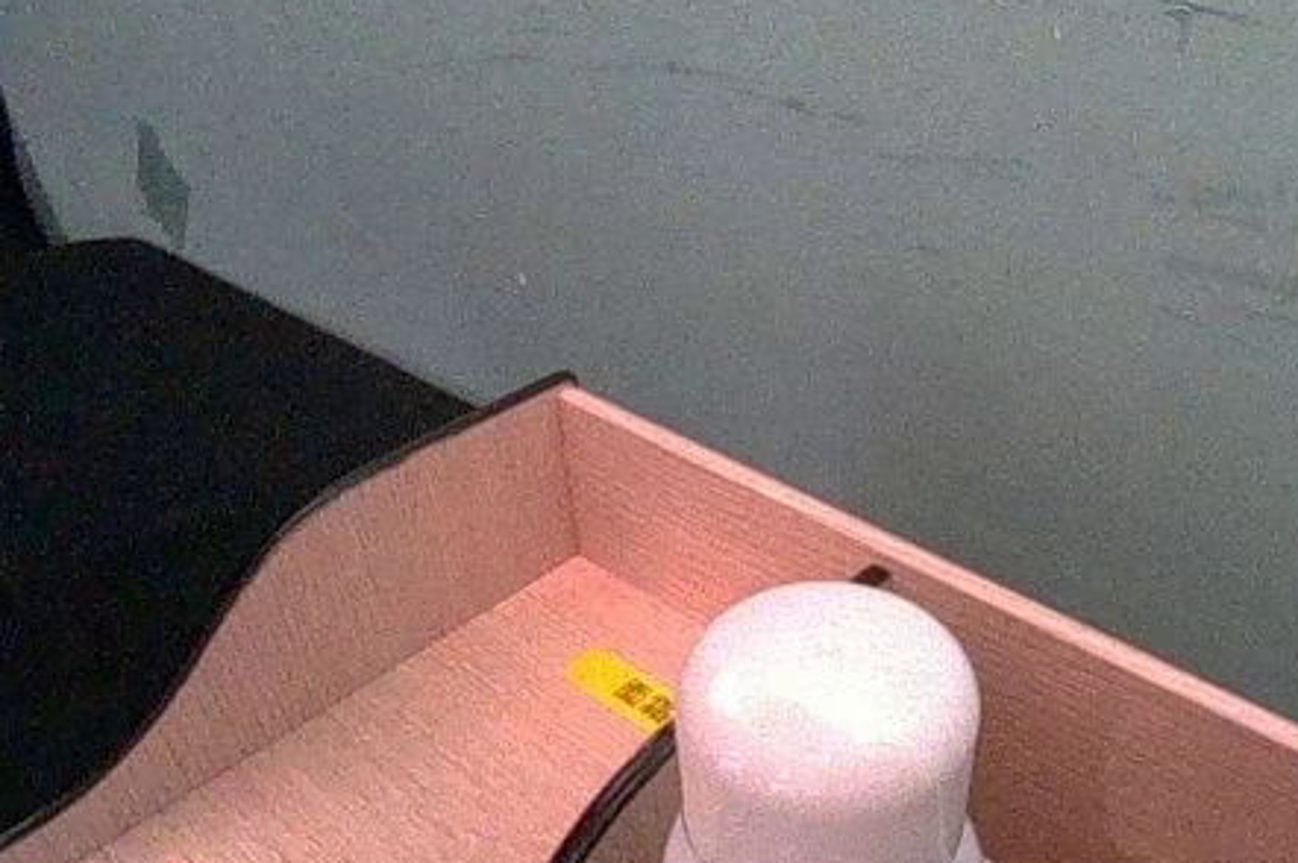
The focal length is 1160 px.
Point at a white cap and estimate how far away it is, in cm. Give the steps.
Pixel: (823, 697)
Edges: (679, 752), (973, 752)
Size in the image = 973 − 679 = 294 px
Real size ≈ 3.2 cm
Distance = focal length × real size ÷ size in the image = 1160 × 3.2 ÷ 294 = 12.6 cm
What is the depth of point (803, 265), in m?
0.390
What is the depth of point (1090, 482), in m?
0.357
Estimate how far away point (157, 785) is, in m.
0.257
